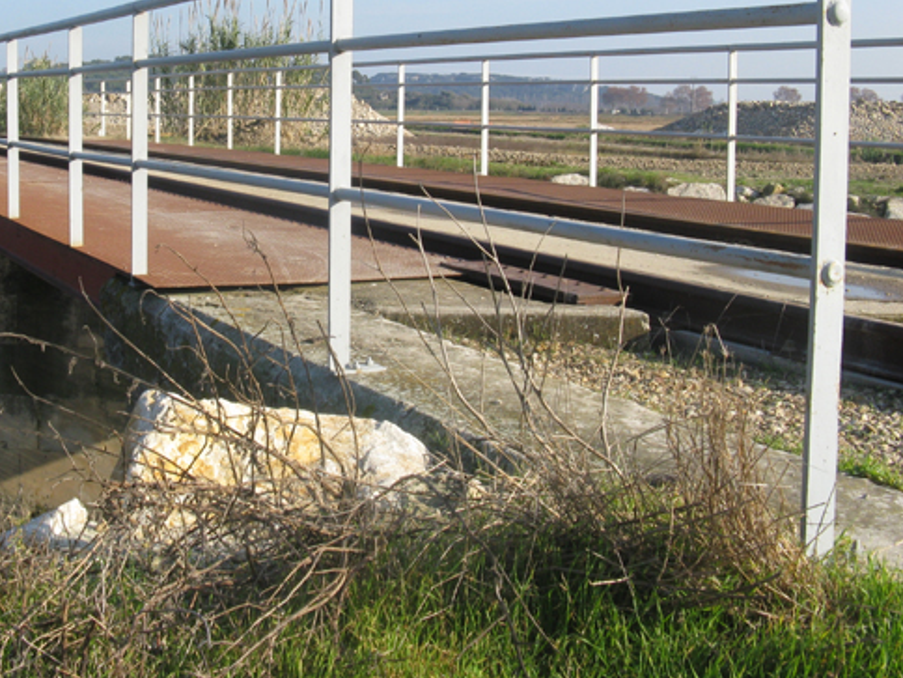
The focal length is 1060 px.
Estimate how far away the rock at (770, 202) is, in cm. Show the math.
Endpoints: (753, 200), (794, 203)
Physical span ≈ 37.4 cm
Apparent span = sqrt((794 - 753)^2 + (203 - 200)^2) = 41 px
Distance = focal length * physical span / apparent span = 1060 * 37.4 / 41 = 966.9 cm
